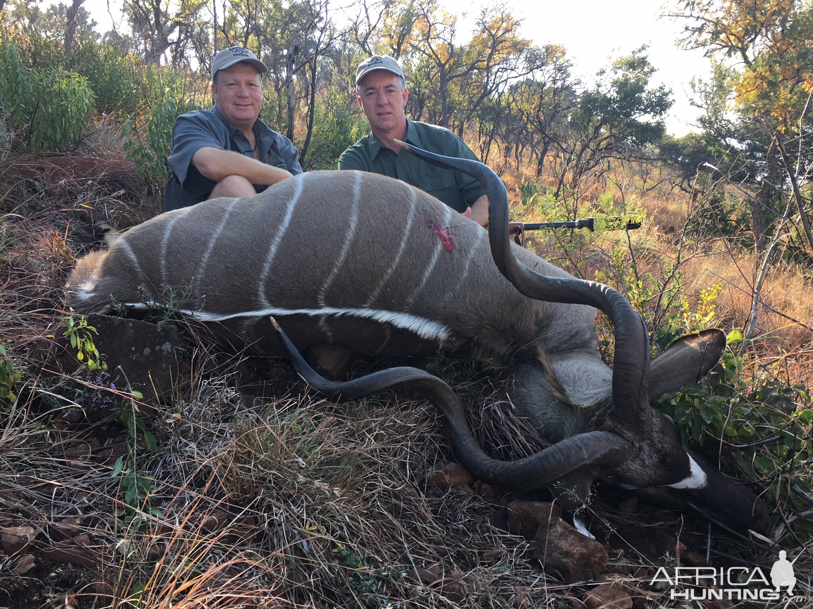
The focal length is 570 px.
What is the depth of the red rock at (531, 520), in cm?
203.1
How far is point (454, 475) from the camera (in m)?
2.199
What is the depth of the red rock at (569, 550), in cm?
186.8
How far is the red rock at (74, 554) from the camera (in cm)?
145.8
